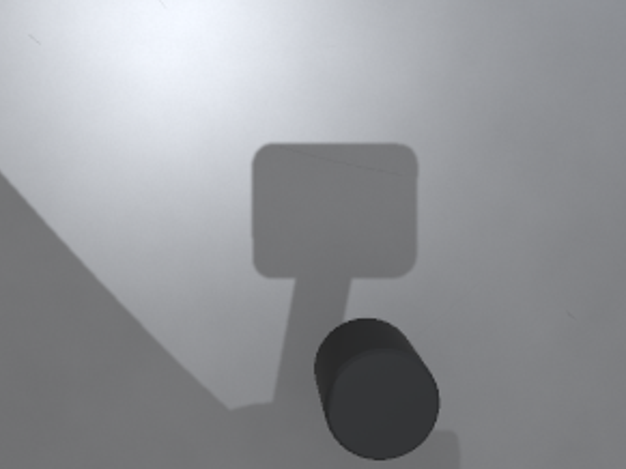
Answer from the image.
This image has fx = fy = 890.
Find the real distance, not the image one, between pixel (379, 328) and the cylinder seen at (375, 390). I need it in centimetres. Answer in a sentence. Going straight from pixel (379, 328) to the cylinder seen at (375, 390) covers 2.6 centimetres.
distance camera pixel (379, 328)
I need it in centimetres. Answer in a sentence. In this image, the depth of pixel (379, 328) is roughly 25.9 centimetres.
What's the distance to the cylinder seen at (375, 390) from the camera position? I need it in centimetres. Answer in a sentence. From where the picture was taken, the cylinder seen at (375, 390) is about 23.7 centimetres away.
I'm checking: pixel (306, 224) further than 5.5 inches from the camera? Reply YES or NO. YES
